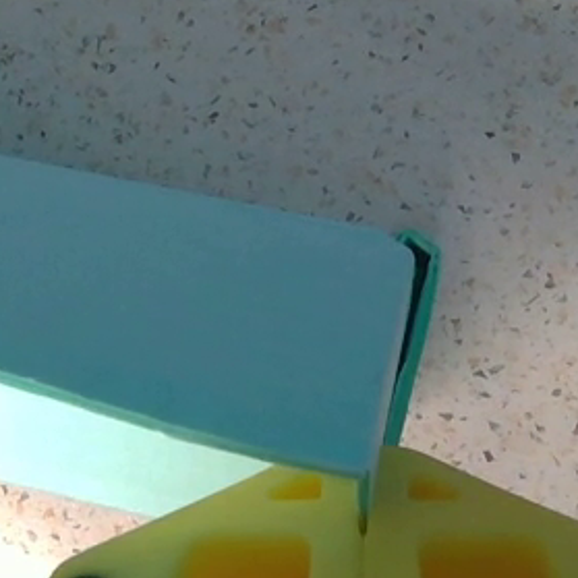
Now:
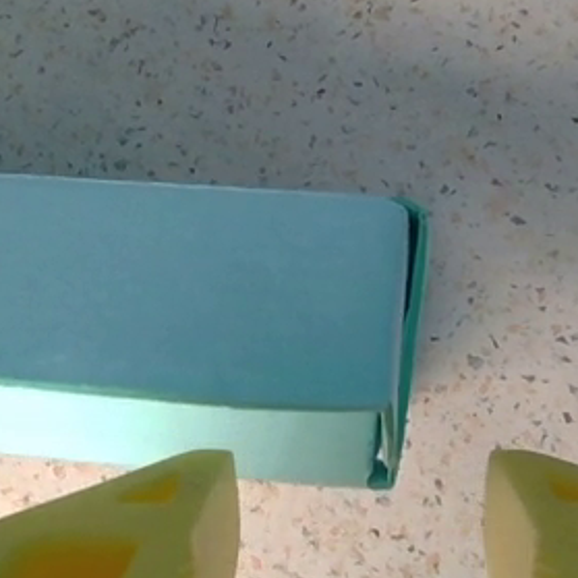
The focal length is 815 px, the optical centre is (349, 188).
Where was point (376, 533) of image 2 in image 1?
out of view
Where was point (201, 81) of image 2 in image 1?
[87, 109]
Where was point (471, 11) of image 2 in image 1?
[373, 19]
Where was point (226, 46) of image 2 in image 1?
[112, 69]
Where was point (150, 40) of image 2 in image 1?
[30, 66]
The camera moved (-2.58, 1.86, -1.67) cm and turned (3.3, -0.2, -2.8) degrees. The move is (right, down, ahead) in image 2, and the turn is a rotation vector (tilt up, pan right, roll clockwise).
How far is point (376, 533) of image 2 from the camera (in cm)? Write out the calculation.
In image 1: out of view, so can't triangulate
Estimated depth ≈ 20.9 cm
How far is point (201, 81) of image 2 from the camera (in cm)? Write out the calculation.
In image 1: (87, 109)
Lens distortion: small
With the camera's turn undone = (87, 109) rotated by (-3.3, 0.2, 2.8) degrees = (94, 144)
Disparity in x = 94 - 201 = -107 px
Pixels from centre = 94 - 349 = -255 px
Depth = (focal length * move right - pixels from centre * move ahead) / disparity = (815 * (-2.58) - (-255) * (-1.67)) / (-107) = (-2102.7 - 425.85) / (-107) = -2528.55 / (-107) = 23.6 cm
